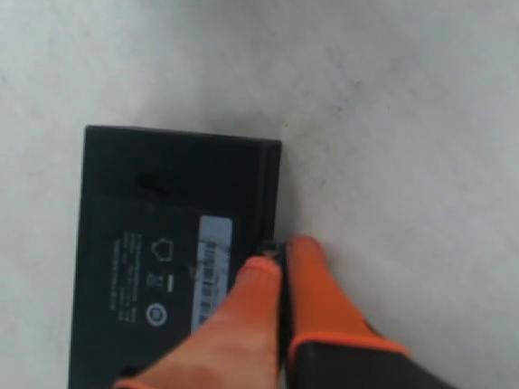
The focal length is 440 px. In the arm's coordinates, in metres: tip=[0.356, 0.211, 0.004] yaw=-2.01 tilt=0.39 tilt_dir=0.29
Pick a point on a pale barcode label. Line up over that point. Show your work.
Pale barcode label: at (215, 263)
Spot straight below the gripper: (300, 252)
Offset right in the image ≈ -0.013 m
Offset up in the image ≈ 0.006 m (measured in the arm's xy plane; from this camera angle, the point appears below the landing spot)
Image right, in the arm's axes = (cos(yaw), sin(yaw)) = (cos(-2.01), sin(-2.01)) = (-0.425, -0.905)
Image up, in the arm's axes = (-sin(yaw), cos(yaw)) = (0.905, -0.425)
Move = offset right * image right + offset up * image up = -0.013 * (-0.425, -0.905) + 0.006 * (0.905, -0.425) = (0.011, 0.009) m
Goal = tip + move = (0.356, 0.211) + (0.011, 0.009) = (0.367, 0.220) m
Distance to move = sqrt(0.011^2 + 0.009^2) = 0.014 m
Already lined up (within 0.02 m)? 0.014 < 0.02, so yes
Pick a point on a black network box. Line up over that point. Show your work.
Black network box: at (136, 200)
Spot straight below the gripper: (300, 252)
Offset right in the image ≈ -0.034 m
Offset up in the image ≈ 0.021 m
Image right, in the arm's axes = (cos(yaw), sin(yaw)) = (cos(-2.01), sin(-2.01)) = (-0.425, -0.905)
Image up, in the arm's axes = (-sin(yaw), cos(yaw)) = (0.905, -0.425)
Move = offset right * image right + offset up * image up = -0.034 * (-0.425, -0.905) + 0.021 * (0.905, -0.425) = (0.033, 0.022) m
Goal = tip + move = (0.356, 0.211) + (0.033, 0.022) = (0.389, 0.233) m
Distance to move = sqrt(0.033^2 + 0.022^2) = 0.040 m
Already lined up (within 0.02 m)? 0.040 >= 0.02, so no
